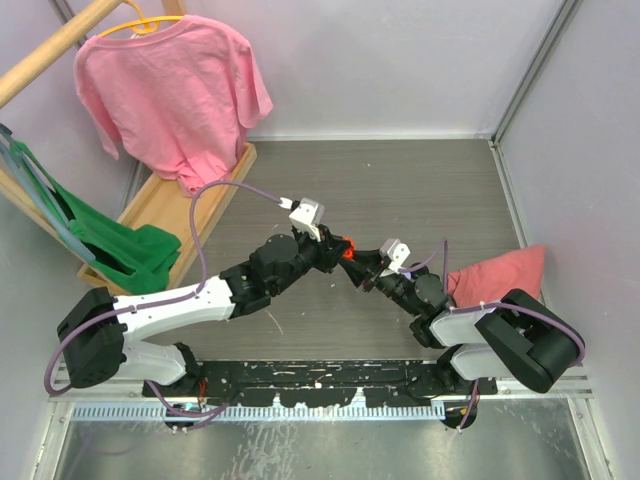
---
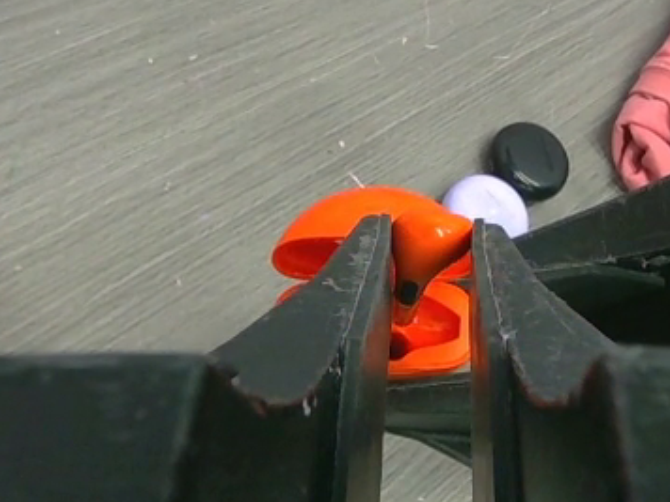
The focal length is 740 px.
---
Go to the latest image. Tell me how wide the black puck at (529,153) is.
Probably around 4.9 cm.

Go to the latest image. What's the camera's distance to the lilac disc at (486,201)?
Its depth is about 39.4 cm.

